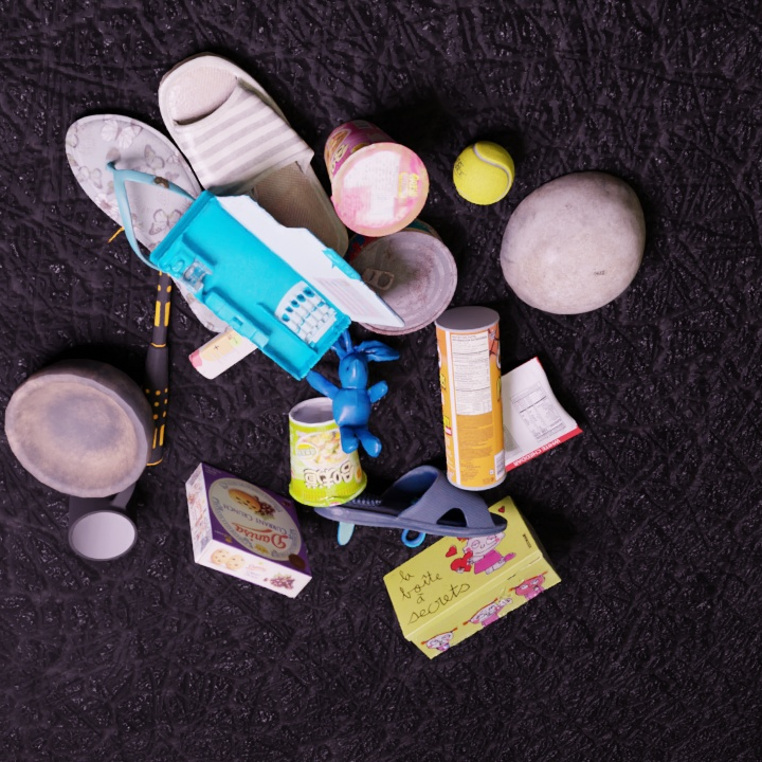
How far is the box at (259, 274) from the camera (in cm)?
100.5
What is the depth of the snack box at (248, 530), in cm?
119.3
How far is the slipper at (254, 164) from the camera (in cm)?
100.0
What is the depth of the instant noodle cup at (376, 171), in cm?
98.9
